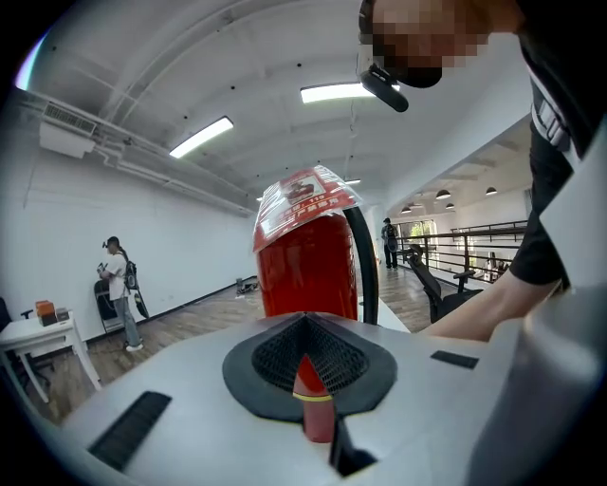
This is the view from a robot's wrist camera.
### Which is the far one, the spot at pixel (240, 195) or the spot at pixel (425, 170)?
the spot at pixel (240, 195)

### Which of these is closer to the viewer: the spot at pixel (399, 123) or the spot at pixel (248, 215)?
the spot at pixel (399, 123)

### Determine the distance from the spot at pixel (248, 215) to the spot at pixel (240, 197). [feet]
4.0 feet

### Estimate the distance from the camera to the spot at pixel (240, 197). [feet]
17.3 feet

